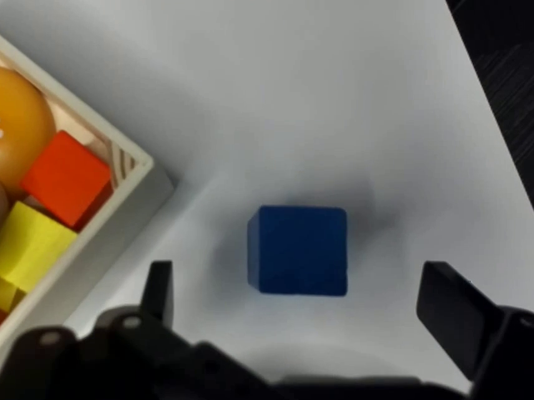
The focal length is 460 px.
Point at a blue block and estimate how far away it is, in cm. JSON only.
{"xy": [297, 234], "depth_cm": 15.0}
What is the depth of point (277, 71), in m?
0.219
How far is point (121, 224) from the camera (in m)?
0.173
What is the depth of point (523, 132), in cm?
104.7
